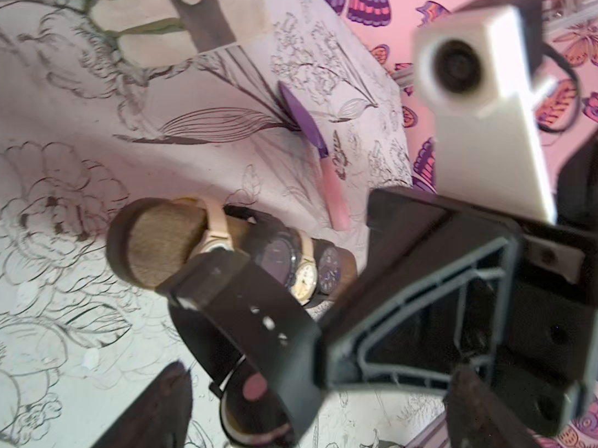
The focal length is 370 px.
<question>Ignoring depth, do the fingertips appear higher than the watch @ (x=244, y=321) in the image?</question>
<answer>No.</answer>
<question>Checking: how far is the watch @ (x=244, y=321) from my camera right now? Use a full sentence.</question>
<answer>The z-distance from the camera to the watch @ (x=244, y=321) is 10 cm.</answer>
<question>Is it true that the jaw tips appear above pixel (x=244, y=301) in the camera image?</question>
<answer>No.</answer>
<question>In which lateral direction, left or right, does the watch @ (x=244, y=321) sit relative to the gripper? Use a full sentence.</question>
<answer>Relative to my fingers, the watch @ (x=244, y=321) is on my left.</answer>
